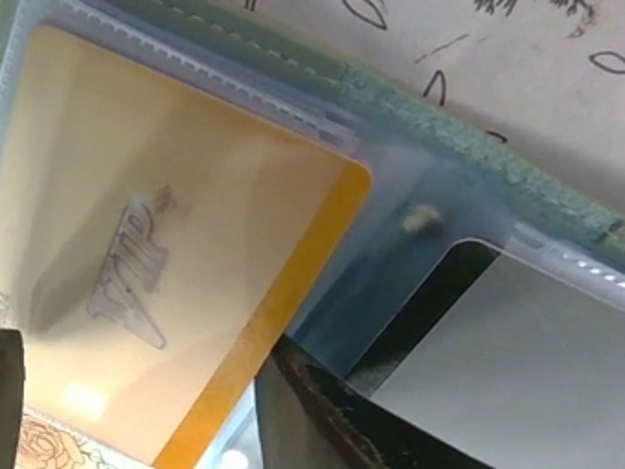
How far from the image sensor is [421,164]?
0.12 metres

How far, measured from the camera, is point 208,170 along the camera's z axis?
0.404ft

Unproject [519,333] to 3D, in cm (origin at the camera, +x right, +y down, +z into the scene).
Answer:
(3.1, 1.6, 13.4)

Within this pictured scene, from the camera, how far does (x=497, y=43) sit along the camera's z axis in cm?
11.6

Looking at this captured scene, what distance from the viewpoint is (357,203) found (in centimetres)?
12.3

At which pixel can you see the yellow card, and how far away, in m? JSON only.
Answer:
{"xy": [166, 243], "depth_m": 0.131}

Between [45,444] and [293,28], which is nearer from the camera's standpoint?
[293,28]

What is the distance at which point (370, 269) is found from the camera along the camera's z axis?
13.2cm

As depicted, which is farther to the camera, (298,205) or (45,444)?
(45,444)

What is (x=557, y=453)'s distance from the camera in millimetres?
145

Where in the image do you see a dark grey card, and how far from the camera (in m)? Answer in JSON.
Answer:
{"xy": [568, 388], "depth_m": 0.138}

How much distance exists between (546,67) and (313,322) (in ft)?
0.17

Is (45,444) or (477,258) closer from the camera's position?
(477,258)

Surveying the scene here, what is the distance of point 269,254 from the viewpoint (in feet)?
0.42

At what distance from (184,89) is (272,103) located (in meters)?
0.01

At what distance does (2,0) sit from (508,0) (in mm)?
72

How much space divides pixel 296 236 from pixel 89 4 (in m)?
0.05

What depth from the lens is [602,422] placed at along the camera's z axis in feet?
0.46

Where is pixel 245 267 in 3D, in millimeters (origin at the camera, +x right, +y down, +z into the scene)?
(-11, 5, 131)
